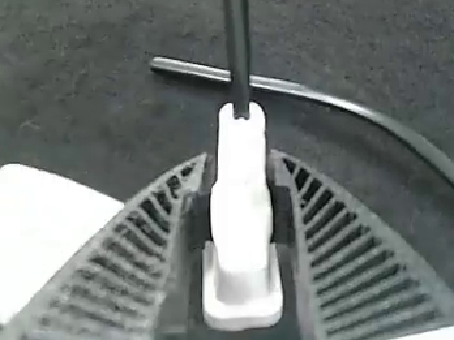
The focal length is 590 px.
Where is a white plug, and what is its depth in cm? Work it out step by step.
Position in the image: (243, 285)
Edge pixels: (242, 119), (242, 328)
Size in the image = 328 − 119 = 209 px
Real size ≈ 4.3 cm
Distance = focal length × real size / size in the image = 590 × 4.3 / 209 = 12.1 cm
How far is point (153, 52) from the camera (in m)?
0.184
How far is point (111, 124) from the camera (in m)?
0.169
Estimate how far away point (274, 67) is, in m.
0.183
